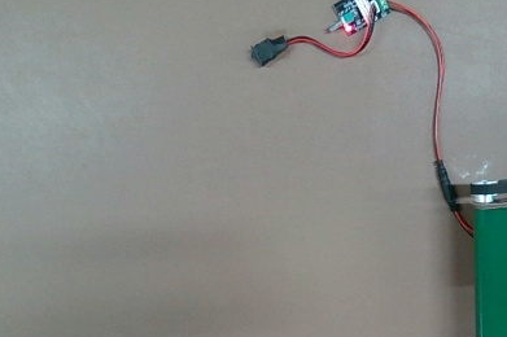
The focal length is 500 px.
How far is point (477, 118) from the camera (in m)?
0.541
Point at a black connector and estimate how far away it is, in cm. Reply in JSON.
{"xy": [267, 49], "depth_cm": 52.0}
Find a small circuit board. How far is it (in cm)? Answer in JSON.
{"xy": [354, 9], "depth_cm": 51.5}
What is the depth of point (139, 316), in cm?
59.2
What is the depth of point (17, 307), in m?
0.592
